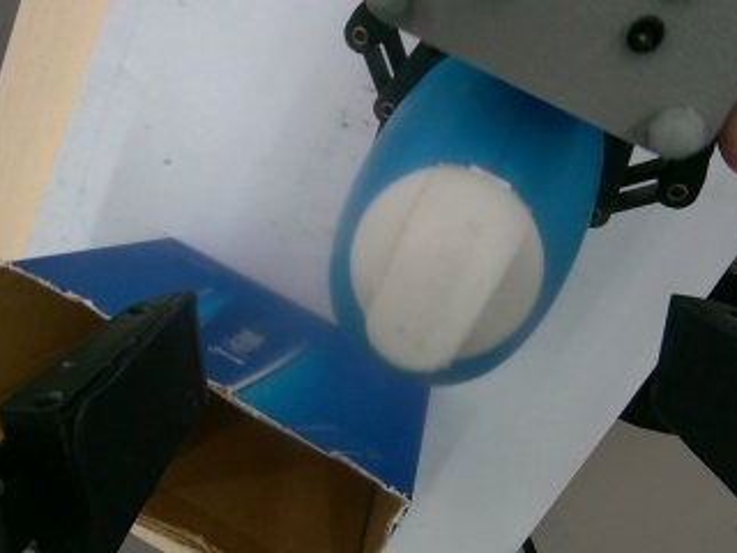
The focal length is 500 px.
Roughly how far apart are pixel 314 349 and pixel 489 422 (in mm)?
162

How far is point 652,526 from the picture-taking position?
1.120 metres

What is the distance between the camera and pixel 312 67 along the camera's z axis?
1.231 feet

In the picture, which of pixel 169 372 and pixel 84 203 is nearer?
pixel 169 372

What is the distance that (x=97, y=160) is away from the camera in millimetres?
419

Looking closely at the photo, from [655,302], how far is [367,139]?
246 mm

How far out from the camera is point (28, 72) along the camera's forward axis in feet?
1.404

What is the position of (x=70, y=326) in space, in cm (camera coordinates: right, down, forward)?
(-20.6, 3.4, 34.4)

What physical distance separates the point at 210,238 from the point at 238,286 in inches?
2.23

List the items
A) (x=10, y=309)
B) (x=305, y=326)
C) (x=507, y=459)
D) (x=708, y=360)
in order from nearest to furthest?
(x=708, y=360) < (x=10, y=309) < (x=305, y=326) < (x=507, y=459)

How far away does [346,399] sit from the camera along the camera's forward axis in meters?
0.303

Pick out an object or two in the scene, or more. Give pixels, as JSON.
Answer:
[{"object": "white cap", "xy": [447, 270]}]

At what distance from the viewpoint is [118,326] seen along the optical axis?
0.084 m

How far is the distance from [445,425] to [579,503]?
0.935 metres

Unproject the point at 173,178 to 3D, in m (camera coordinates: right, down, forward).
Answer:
(-0.160, -0.081, 0.411)

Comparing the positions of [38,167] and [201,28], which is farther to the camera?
[38,167]

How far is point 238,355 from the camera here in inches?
11.47

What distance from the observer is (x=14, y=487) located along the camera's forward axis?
62 millimetres
